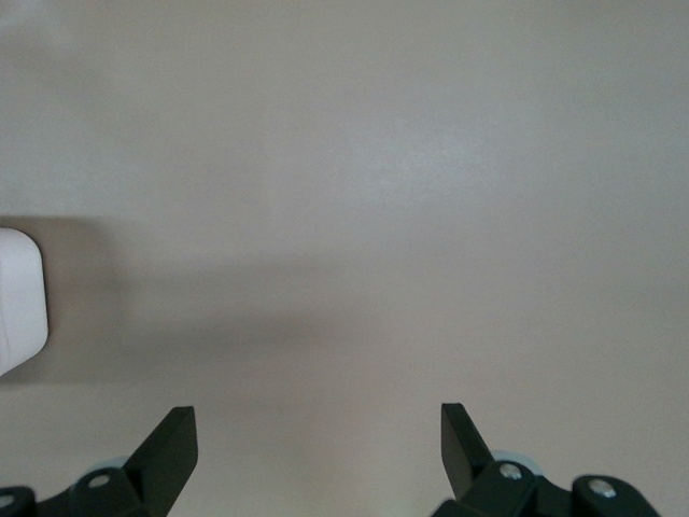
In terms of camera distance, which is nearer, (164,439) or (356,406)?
(164,439)

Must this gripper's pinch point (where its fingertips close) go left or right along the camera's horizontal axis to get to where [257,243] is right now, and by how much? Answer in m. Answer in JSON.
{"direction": "left", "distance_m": 0.120}

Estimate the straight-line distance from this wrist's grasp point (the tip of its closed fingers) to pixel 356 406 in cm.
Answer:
51.5

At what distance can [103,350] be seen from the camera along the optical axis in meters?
0.638

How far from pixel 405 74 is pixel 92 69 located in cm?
43.9

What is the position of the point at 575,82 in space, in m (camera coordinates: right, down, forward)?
(0.321, -0.250, 0.580)

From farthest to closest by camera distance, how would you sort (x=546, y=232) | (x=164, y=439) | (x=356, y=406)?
(x=356, y=406) > (x=546, y=232) > (x=164, y=439)

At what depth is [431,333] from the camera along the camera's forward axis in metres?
0.632

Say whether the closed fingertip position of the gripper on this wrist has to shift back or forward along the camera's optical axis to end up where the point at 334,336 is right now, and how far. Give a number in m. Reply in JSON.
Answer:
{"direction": "forward", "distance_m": 0.470}

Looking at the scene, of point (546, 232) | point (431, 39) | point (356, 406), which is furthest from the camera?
point (356, 406)

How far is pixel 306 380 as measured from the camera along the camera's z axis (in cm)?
64.4

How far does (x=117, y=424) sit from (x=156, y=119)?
0.476 meters

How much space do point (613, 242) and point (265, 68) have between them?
56.3cm

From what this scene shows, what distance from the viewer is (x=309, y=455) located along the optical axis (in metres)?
0.662

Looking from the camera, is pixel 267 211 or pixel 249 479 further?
pixel 249 479

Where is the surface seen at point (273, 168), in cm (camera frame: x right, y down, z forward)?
(-10.5, -13.2, 59.8)

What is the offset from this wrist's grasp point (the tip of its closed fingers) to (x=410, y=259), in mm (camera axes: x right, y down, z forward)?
(105, -62, 453)

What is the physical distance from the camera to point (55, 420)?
65.5 centimetres

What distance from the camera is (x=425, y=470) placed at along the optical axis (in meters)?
0.664

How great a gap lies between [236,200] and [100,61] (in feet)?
0.876

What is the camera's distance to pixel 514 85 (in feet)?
1.906

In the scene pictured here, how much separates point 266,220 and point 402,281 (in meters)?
0.219

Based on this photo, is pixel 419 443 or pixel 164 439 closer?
pixel 164 439

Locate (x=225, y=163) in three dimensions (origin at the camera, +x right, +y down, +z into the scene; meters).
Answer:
(-0.174, -0.139, 0.597)

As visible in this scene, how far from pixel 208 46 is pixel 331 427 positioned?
0.589 metres

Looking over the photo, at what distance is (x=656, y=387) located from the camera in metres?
0.642

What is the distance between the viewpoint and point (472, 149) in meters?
0.594
